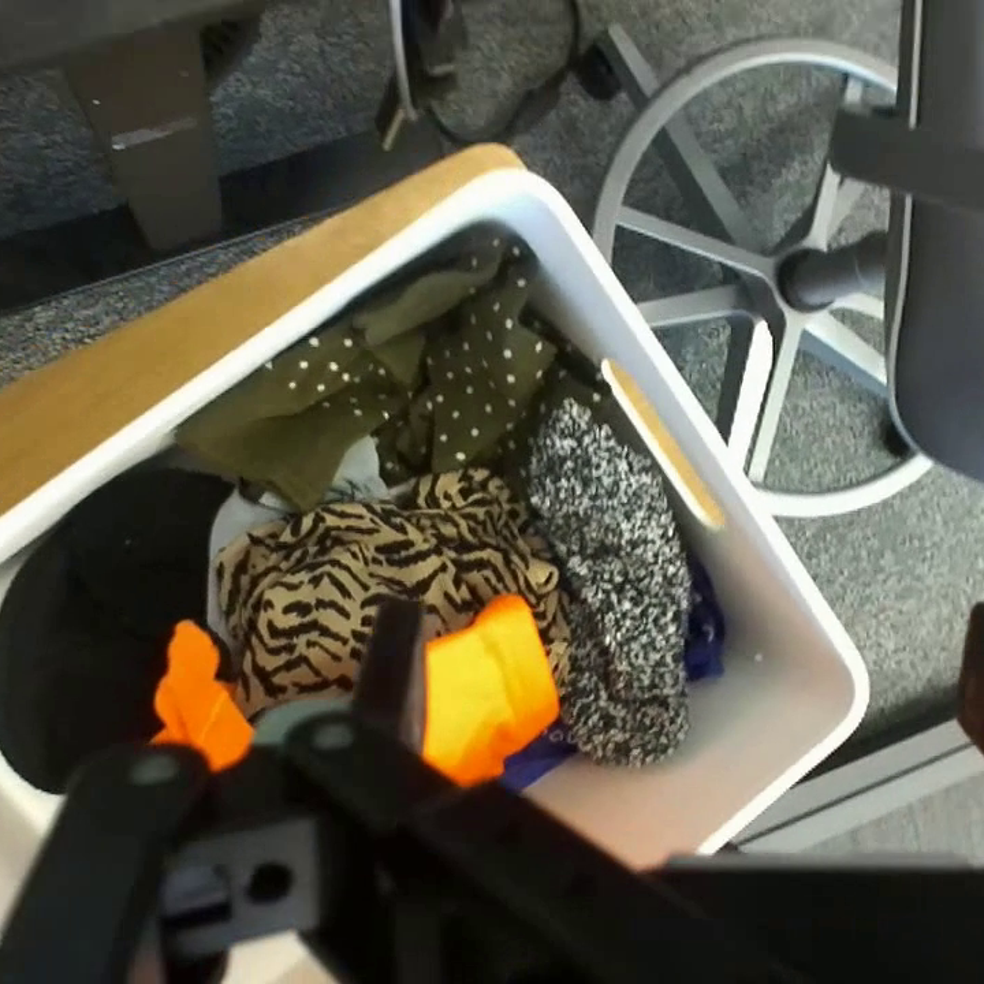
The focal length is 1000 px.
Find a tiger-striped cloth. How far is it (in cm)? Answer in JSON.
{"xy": [435, 548], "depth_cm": 47.8}
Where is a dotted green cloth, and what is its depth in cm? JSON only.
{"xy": [429, 371], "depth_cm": 50.4}
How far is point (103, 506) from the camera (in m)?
0.483
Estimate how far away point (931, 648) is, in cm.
149.6
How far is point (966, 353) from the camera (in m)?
0.553
